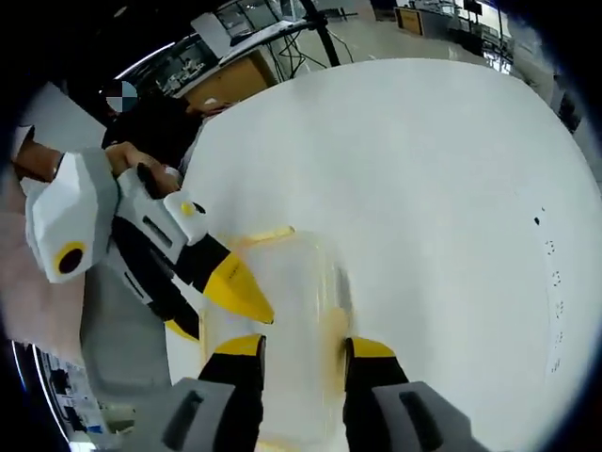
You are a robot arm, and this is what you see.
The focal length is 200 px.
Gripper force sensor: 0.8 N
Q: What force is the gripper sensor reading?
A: The gripper force sensor reads 0.8 N.
Q: Not the pixel distance, the real one: how far is the container at [287, 311] from the point at [309, 387] (metres)?
A: roughly 0.084 meters
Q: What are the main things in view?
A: Gripper jaws, a clear plastic container, a white table, a person
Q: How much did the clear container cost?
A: Can't tell from the photo
Q: Would the point at [309, 387] be more than 0.079 meters from the camera in this shot?
A: yes
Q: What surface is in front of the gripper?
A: It is a smooth white tabletop with a rounded edge.
